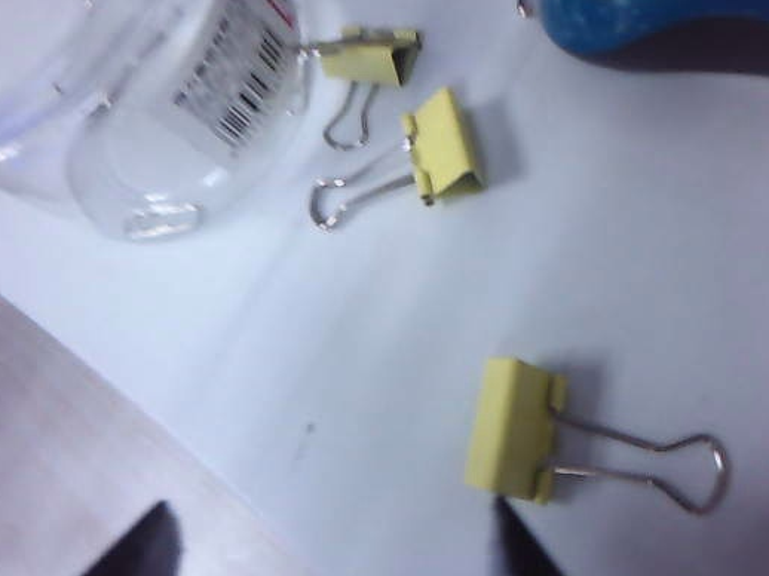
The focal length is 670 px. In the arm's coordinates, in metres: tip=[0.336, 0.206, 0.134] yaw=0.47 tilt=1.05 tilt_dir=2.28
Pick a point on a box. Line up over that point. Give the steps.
Box: at (98, 39)
Going straight down, the gripper lands at: (459, 530)
Error right in the image ≈ -0.061 m
Error up in the image ≈ 0.097 m
Image right, in the arm's axes = (cos(yaw), sin(yaw)) = (cos(0.47), sin(0.47)) = (0.892, 0.453)
Image up, in the arm's axes = (-sin(yaw), cos(yaw)) = (-0.453, 0.892)
Move = error right · image right + error up · image up = -0.061 · (0.892, 0.453) + 0.097 · (-0.453, 0.892) = (-0.098, 0.059) m
New position = tip + move = (0.336, 0.206) + (-0.098, 0.059) = (0.238, 0.265) m
Length of the move = √((-0.098)² + 0.059²) = 0.114 m
Already lined up (within 0.02 m)? 0.114 ≥ 0.02, so no
